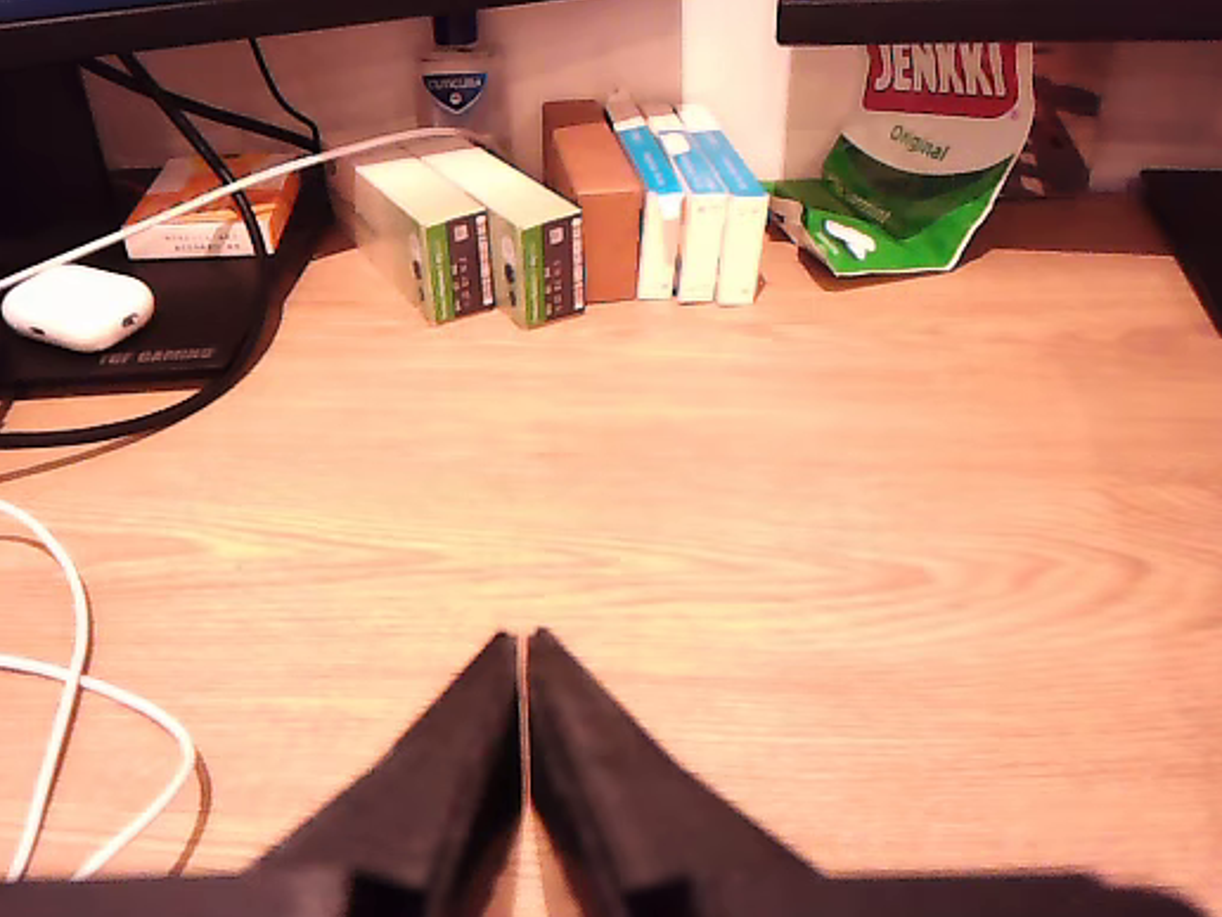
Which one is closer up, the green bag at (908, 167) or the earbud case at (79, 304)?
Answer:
the earbud case
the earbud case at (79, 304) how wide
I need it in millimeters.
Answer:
64 mm
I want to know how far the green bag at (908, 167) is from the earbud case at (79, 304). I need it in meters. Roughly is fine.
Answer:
0.40 m
